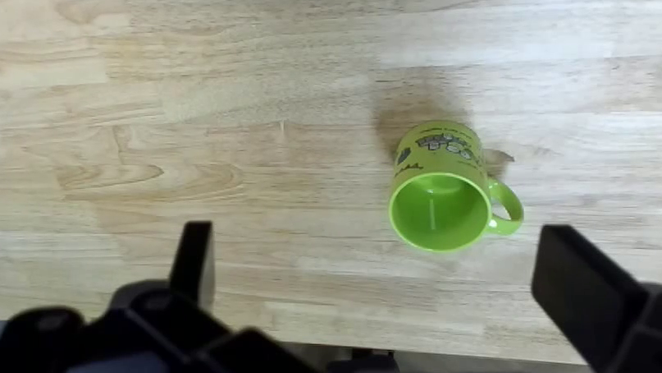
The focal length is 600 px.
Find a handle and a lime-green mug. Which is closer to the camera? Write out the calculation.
Handle: at (504, 226), depth ≈ 53.2 cm
Lime-green mug: at (446, 191), depth ≈ 59.8 cm
Depths: 53.2 < 59.8
Answer: handle
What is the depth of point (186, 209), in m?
0.711
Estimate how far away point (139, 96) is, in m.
0.641
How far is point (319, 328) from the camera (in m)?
0.768
